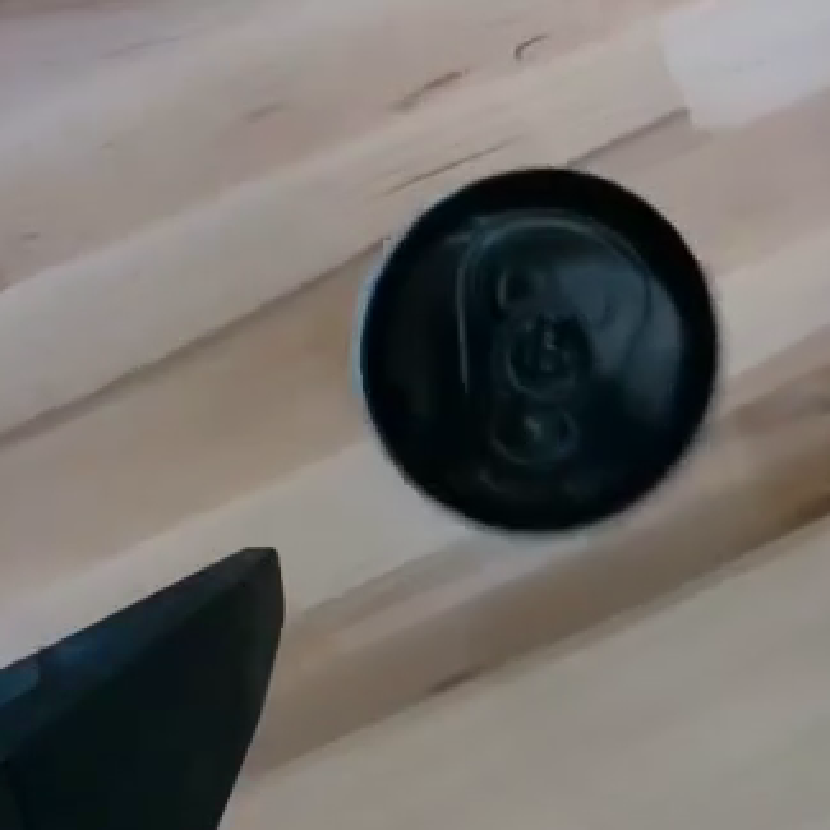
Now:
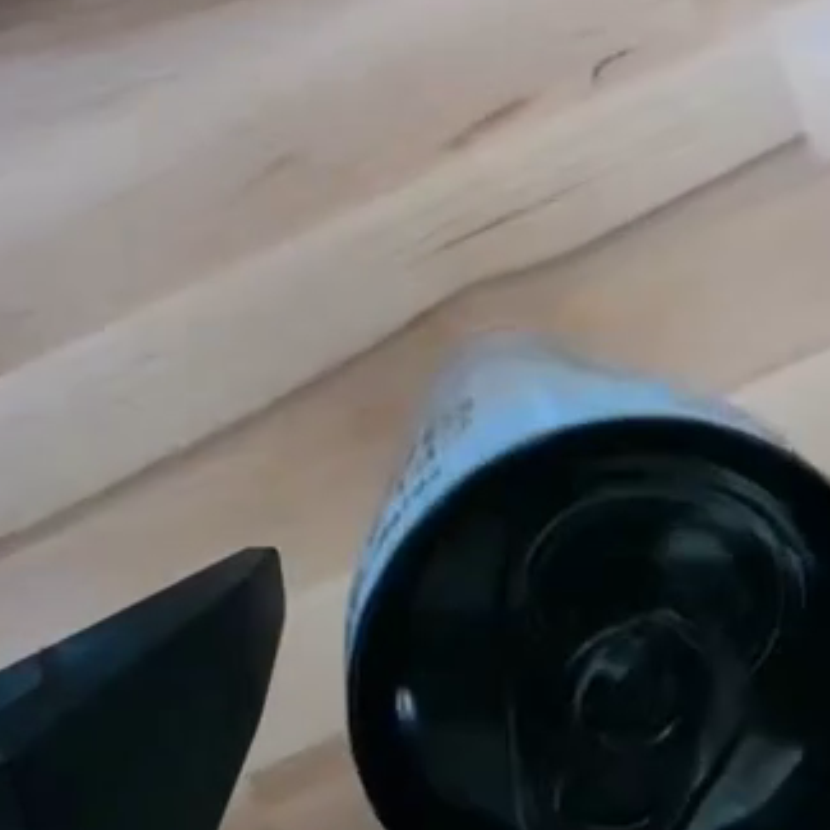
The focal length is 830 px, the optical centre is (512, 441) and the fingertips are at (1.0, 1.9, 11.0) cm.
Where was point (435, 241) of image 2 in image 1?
[387, 183]
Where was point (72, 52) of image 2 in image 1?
[87, 14]
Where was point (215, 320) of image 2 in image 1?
[199, 243]
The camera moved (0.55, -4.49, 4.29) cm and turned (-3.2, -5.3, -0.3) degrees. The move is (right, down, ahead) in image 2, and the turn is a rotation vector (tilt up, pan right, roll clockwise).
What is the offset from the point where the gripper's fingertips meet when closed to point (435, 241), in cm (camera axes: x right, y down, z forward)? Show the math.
In image 1: (387, 183)
Lens distortion: small
Corrected for the turn = (387, 183) rotated by (3.2, 5.3, 0.3) degrees = (465, 133)
Parallax in y = 133 − 241 = -108 px
Pixels from centre = 133 − 441 = -308 px
Depth = (focal length × move down − pixels from centre × move ahead) / parallax = (830 × (-4.49) − (-308) × 4.29) / (-108) = (-3726.7 − (-1321.32)) / (-108) = -2405.38 / (-108) = 22.3 cm
Right of the camera = (x − centre x) × depth / focal length = (435 − 512) × 22.3 / 830 = -2.1 cm
Down from the camera = (y − centre y) × depth / focal length = (241 − 441) × 22.3 / 830 = -5.4 cm
Offset = (right, down, depth) − fingertips = (-2.1, -5.4, 22.3) − (1.0, 1.9, 11.0) = (-3.1, -7.3, 11.3) cm
Between the fingers? no
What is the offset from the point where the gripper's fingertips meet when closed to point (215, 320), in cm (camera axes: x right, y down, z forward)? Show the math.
In image 1: (199, 243)
Lens distortion: small
Corrected for the turn = (199, 243) rotated by (3.2, 5.3, 0.3) degrees = (281, 199)
Parallax in y = 199 − 320 = -121 px
Pixels from centre = 199 − 441 = -242 px
Depth = (focal length × move down − pixels from centre × move ahead) / parallax = (830 × (-4.49) − (-242) × 4.29) / (-121) = (-3726.7 − (-1038.18)) / (-121) = -2688.52 / (-121) = 22.2 cm
Right of the camera = (x − centre x) × depth / focal length = (215 − 512) × 22.2 / 830 = -7.9 cm
Down from the camera = (y − centre y) × depth / focal length = (320 − 441) × 22.2 / 830 = -3.2 cm
Offset = (right, down, depth) − fingertips = (-7.9, -3.2, 22.2) − (1.0, 1.9, 11.0) = (-8.9, -5.1, 11.2) cm
Between the fingers? no
